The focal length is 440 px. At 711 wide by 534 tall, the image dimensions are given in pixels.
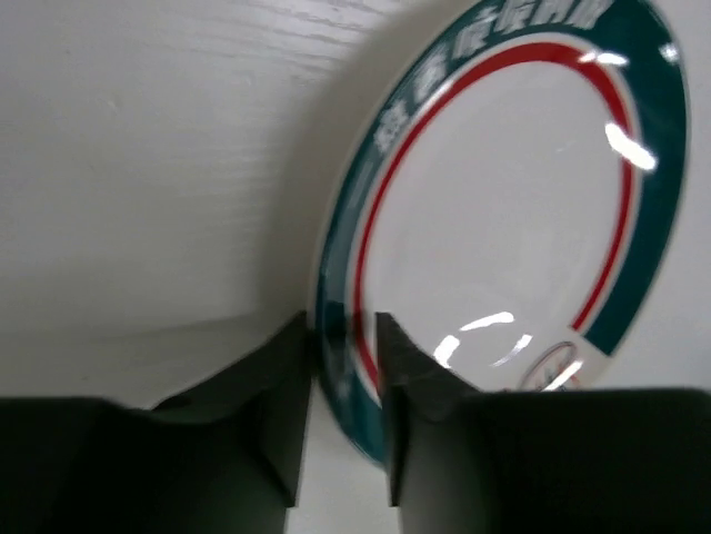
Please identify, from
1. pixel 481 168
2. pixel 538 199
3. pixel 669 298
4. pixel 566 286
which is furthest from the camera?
pixel 669 298

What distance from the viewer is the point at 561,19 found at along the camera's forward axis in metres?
0.137

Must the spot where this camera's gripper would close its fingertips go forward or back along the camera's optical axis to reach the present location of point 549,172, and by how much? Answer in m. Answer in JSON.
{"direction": "forward", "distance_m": 0.019}

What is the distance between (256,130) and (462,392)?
8.5 centimetres

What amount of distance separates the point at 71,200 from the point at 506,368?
0.594 ft

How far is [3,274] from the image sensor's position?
0.099 metres

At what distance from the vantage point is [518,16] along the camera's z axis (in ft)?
0.421

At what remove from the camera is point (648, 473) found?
3.0cm

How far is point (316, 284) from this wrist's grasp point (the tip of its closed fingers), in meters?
0.022

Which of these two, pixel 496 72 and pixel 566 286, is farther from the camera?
pixel 566 286

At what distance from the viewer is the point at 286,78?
11.6 centimetres

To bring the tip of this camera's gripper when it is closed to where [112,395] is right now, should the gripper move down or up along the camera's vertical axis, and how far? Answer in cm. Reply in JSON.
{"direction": "down", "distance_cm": 1.8}

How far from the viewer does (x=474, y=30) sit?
0.404 feet

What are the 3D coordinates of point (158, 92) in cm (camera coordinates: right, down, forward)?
(-4.8, -4.3, 10.2)

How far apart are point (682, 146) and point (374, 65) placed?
15.5cm

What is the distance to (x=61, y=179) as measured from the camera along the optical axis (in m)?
0.098

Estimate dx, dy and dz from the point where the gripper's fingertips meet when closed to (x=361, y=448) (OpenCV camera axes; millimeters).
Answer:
(7, 49, 12)

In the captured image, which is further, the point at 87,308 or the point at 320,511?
the point at 320,511

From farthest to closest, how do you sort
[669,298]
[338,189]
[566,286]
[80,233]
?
[669,298], [566,286], [338,189], [80,233]

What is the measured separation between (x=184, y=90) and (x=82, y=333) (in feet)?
0.220

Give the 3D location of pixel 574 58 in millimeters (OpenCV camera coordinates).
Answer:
(75, -75, 150)

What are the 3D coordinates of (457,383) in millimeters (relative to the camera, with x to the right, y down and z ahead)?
(19, 22, 85)

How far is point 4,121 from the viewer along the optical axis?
0.090 m

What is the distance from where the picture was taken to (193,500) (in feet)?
0.176

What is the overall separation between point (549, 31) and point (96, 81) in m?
0.131

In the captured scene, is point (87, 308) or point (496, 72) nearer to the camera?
point (87, 308)
